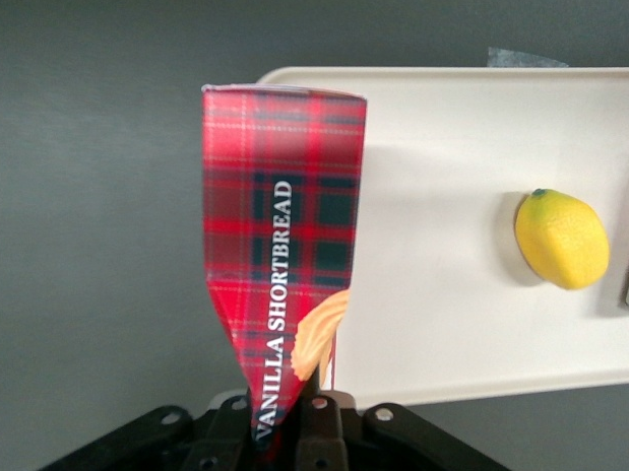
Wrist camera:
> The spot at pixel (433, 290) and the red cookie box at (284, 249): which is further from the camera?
spot at pixel (433, 290)
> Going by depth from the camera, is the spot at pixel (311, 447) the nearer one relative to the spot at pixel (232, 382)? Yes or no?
Yes.
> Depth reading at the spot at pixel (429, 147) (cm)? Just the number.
30.2
